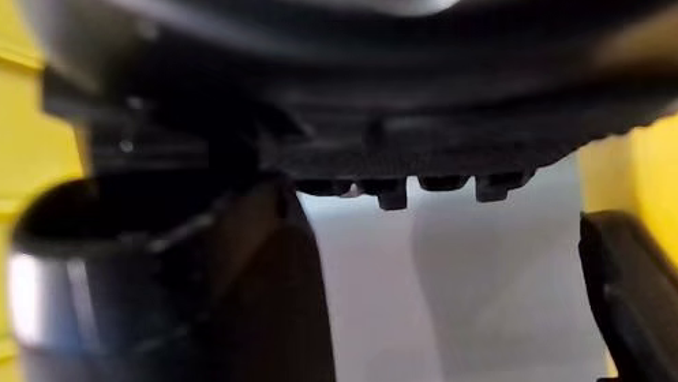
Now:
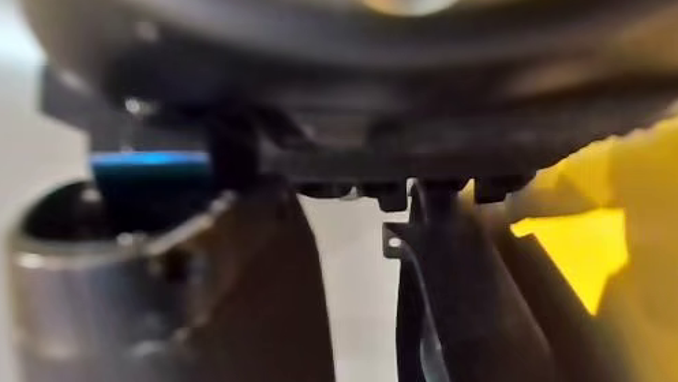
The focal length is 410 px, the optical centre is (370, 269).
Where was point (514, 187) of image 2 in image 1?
on the gripper
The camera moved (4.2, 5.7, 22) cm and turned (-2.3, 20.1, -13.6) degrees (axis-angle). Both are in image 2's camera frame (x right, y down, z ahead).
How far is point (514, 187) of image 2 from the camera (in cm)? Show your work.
Match in image 1: it moves with the camera, so can't triangulate
Depth by eye ≈ 9.5 cm
